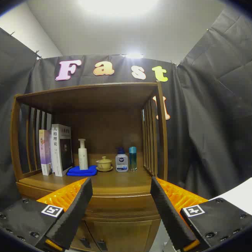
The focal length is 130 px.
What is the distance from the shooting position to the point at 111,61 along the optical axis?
4.867 ft

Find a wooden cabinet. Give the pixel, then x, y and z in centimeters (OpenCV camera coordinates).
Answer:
(91, 101), at (-15.1, -12.2, 52.8)

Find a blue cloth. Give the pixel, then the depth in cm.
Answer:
(82,171), 51.2 cm

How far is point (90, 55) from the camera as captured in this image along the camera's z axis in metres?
1.44

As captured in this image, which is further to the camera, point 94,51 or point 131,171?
point 94,51

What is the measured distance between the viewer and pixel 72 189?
0.355 ft

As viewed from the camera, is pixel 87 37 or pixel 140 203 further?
pixel 87 37

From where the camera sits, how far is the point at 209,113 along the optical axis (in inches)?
35.50

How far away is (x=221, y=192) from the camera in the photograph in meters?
0.55

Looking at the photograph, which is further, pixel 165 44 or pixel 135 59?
pixel 165 44

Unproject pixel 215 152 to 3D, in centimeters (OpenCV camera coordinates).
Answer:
(65.5, 21.6, 73.3)

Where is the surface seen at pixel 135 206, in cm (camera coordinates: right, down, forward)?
(2.9, 27.7, 30.8)

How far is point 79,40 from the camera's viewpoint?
231.8 cm

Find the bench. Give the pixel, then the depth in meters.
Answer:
(122, 181), 0.442 meters

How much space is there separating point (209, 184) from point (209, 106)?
2.395ft

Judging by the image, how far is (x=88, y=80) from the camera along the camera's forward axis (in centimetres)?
134.1

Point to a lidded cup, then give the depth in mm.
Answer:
[104,164], 579 mm

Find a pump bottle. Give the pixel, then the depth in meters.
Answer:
[83, 155], 0.575 meters

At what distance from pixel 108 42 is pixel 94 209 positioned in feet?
11.23

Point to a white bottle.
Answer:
(122, 161)

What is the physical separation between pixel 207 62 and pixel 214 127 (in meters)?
0.72

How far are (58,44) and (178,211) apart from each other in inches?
150.41

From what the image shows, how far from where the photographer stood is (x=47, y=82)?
1160 mm
